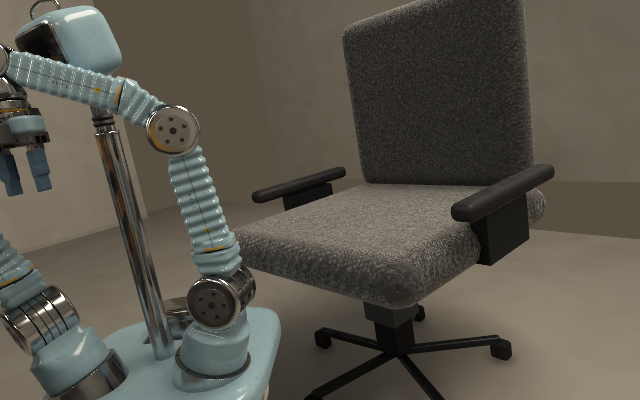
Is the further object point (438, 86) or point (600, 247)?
point (600, 247)

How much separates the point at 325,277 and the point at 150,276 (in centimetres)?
44.5

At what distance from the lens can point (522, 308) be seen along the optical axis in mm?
2002

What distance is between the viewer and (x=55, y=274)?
3.848 m

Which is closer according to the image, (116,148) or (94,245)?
(116,148)

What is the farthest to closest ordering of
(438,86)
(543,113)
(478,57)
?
(543,113) > (438,86) > (478,57)

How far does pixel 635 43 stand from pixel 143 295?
3.919 metres

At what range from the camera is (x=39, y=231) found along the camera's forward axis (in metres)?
4.975

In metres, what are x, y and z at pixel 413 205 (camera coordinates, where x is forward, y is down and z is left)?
(1.531, 0.019, -0.318)

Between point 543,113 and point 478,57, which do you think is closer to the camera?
point 478,57

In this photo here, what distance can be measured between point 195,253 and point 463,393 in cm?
111.2

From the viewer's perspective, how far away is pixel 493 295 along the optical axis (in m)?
2.165

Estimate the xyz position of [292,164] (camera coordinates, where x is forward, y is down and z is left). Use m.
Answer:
(6.943, -0.548, 0.424)

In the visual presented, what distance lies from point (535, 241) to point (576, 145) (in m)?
1.621

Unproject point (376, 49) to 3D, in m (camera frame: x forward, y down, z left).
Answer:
(1.796, -0.601, -0.226)

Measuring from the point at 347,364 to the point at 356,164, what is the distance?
4.281m

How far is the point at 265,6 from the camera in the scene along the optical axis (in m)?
6.444

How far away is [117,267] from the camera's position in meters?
3.738

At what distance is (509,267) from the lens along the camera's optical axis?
2.446 metres

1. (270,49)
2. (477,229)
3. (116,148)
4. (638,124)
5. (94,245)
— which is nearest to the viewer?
(116,148)

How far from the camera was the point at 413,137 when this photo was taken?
1.775 meters

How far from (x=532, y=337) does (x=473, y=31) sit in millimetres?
1182

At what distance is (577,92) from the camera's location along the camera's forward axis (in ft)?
12.384
